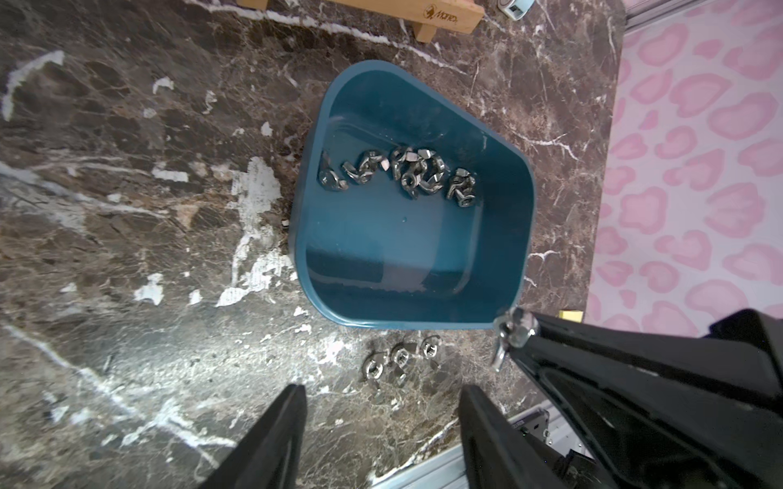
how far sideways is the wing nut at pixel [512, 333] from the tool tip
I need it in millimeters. 57 mm to the right
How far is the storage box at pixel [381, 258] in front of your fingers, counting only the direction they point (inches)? 6.5 in
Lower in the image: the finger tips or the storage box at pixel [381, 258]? the finger tips
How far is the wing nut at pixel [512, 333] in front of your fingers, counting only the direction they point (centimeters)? 2.8 cm
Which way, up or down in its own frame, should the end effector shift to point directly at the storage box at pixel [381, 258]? down
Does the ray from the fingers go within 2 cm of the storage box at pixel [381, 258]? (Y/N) N
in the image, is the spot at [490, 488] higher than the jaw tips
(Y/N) N
